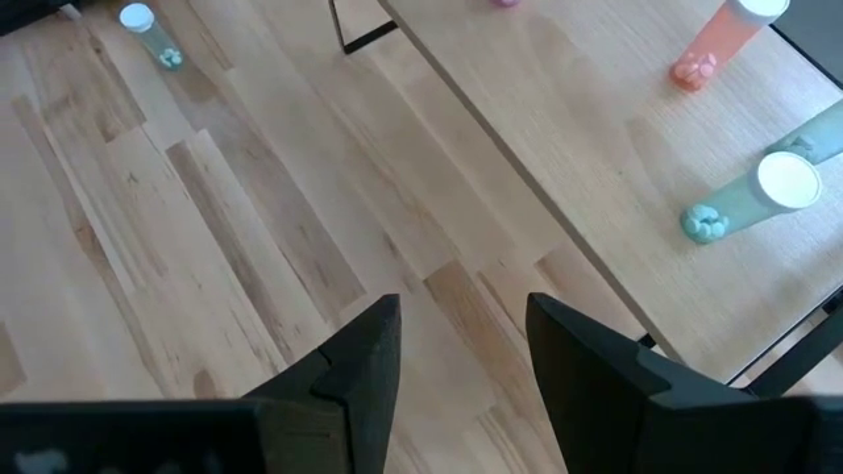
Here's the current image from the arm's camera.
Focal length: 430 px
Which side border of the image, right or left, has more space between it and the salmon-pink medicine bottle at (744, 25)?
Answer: Left
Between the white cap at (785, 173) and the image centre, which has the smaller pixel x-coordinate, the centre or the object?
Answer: The centre
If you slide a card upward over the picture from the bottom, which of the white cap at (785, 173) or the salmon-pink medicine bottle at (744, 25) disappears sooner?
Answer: The white cap
